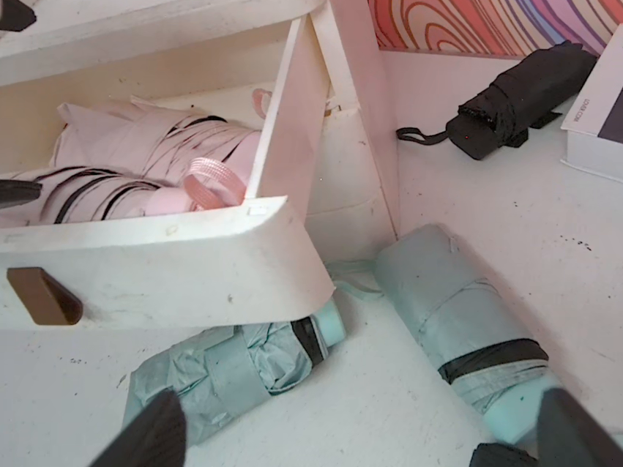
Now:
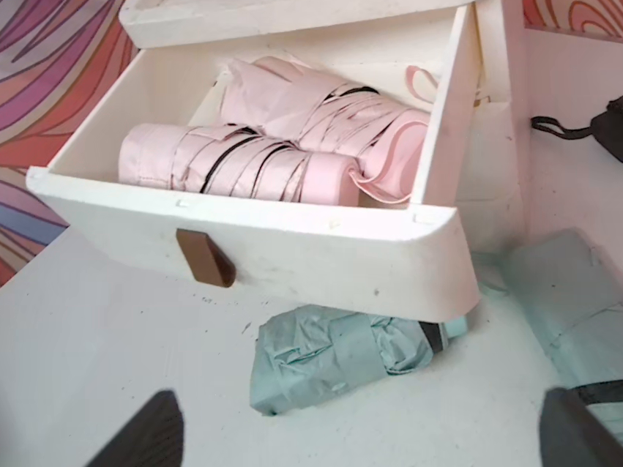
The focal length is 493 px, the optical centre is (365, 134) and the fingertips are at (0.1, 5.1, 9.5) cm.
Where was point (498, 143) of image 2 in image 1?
[352, 149]
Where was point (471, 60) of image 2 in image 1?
[314, 71]
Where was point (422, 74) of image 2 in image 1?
[268, 91]
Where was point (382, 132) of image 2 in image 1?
[229, 155]
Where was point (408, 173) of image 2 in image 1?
[255, 183]
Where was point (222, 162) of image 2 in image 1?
[69, 209]
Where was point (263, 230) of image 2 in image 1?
[100, 251]
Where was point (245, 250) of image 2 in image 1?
[87, 280]
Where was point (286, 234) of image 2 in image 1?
[124, 250]
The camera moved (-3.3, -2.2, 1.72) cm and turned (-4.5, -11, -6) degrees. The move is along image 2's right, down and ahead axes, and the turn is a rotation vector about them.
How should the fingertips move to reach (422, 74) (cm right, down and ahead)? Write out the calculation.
Same point in image 1: (268, 91)
Lens distortion: small
Without the rotation = (268, 91) rotated by (4.5, 11, 6) degrees = (370, 48)
Disparity in x = 370 − 422 = -52 px
Pixels from centre = 370 − 365 = 5 px
Depth = (focal length × move right − pixels from centre × move ahead) / disparity = (493 × (-3.3) − 5 × 1.72) / (-52) = (-1626.9 − 8.6) / (-52) = -1635.5 / (-52) = 31.5 cm
Right of the camera ≈ 3.6 cm
Down from the camera ≈ -3.6 cm
Offset = (right, down, depth) − fingertips = (3.6, -3.6, 31.5) − (0.1, 5.1, 9.5) = (3.5, -8.7, 22.0) cm
Would closing now pinch that exact spot? no
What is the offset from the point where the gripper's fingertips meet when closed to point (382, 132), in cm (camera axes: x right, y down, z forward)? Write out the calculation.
Same point in image 1: (229, 155)
Lens distortion: small
Without the rotation = (229, 155) rotated by (4.5, 11, 6) degrees = (327, 107)
Disparity in x = 327 − 382 = -55 px
Pixels from centre = 327 − 365 = -38 px
Depth = (focal length × move right − pixels from centre × move ahead) / disparity = (493 × (-3.3) − (-38) × 1.72) / (-55) = (-1626.9 − (-65.36)) / (-55) = -1561.54 / (-55) = 28.4 cm
Right of the camera = (x − centre x) × depth / focal length = (382 − 365) × 28.4 / 493 = 1.0 cm
Down from the camera = (y − centre y) × depth / focal length = (132 − 134) × 28.4 / 493 = -0.1 cm
Offset = (right, down, depth) − fingertips = (1.0, -0.1, 28.4) − (0.1, 5.1, 9.5) = (0.9, -5.2, 18.9) cm
Would closing now pinch that exact spot? no
